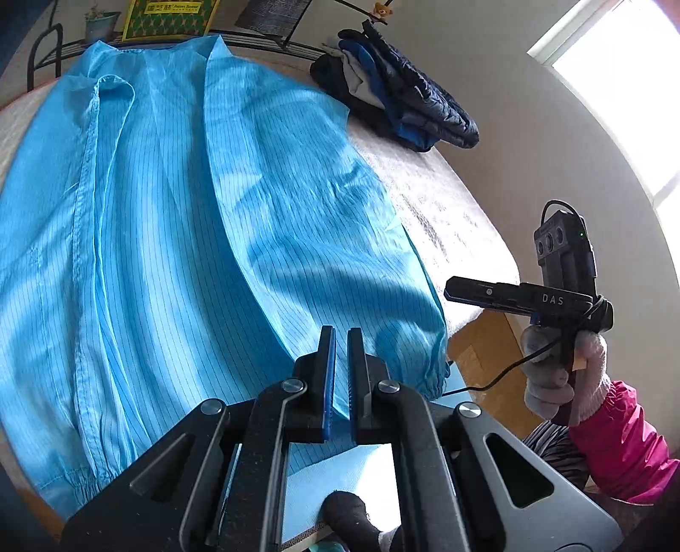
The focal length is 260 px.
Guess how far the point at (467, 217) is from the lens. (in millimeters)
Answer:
523 millimeters
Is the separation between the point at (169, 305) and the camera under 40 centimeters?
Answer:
yes
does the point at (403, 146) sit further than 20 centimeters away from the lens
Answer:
yes
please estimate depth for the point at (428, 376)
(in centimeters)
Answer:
21.7 centimeters
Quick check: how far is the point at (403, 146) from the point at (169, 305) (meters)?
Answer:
0.525 meters
